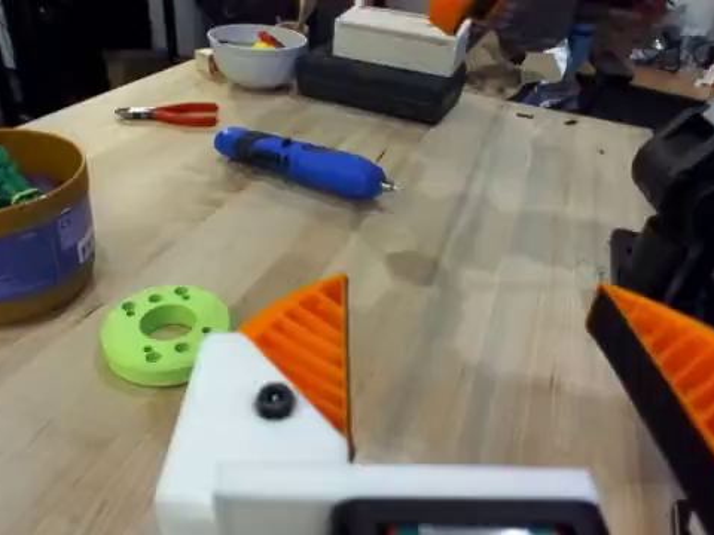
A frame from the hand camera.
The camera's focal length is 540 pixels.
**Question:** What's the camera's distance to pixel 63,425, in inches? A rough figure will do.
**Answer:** 13 in

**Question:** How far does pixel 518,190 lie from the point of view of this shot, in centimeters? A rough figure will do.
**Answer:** 65 cm

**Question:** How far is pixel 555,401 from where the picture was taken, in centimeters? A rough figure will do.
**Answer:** 38 cm

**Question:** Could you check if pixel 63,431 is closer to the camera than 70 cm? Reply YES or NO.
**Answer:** YES

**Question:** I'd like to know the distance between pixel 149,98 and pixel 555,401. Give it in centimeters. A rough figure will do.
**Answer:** 68 cm

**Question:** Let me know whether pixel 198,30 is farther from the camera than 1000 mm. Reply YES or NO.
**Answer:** YES

